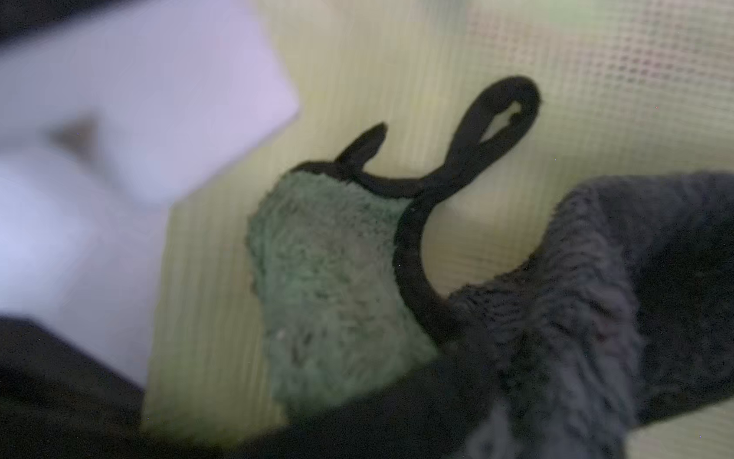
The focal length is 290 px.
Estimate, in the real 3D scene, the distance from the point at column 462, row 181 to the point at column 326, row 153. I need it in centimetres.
4.6
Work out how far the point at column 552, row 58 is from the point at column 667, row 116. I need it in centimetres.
4.0
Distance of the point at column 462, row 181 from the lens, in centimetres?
9.6
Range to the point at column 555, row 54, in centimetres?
9.3
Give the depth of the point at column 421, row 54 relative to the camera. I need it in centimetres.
9.7
